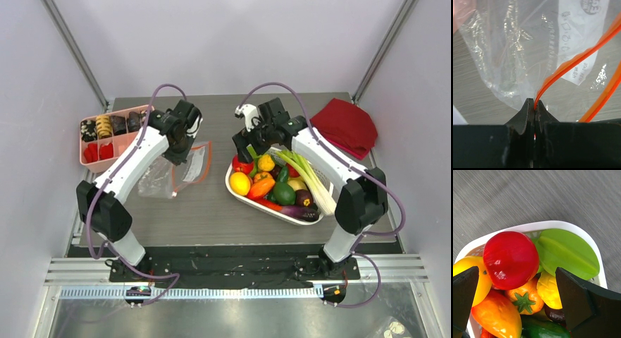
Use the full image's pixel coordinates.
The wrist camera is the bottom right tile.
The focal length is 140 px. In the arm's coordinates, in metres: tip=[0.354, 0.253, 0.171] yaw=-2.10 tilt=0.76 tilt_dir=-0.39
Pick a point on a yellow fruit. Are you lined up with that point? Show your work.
Yellow fruit: at (483, 287)
Spot straight below the gripper: (517, 268)
Error right in the picture ≈ -0.051 m
Error up in the picture ≈ -0.035 m
Picture right, in the arm's axes = (cos(yaw), sin(yaw)) = (cos(-2.10), sin(-2.10)) = (-0.505, -0.863)
Picture up, in the arm's axes = (-sin(yaw), cos(yaw)) = (0.863, -0.505)
Move = error right * picture right + error up * picture up = -0.051 * (-0.505, -0.863) + (-0.035) * (0.863, -0.505) = (-0.004, 0.062) m
Target = tip + move = (0.354, 0.253) + (-0.004, 0.062) = (0.350, 0.315) m
Distance to move = sqrt((-0.004)^2 + 0.062^2) = 0.062 m
Lined up (within 0.02 m)? 0.062 >= 0.02, so no
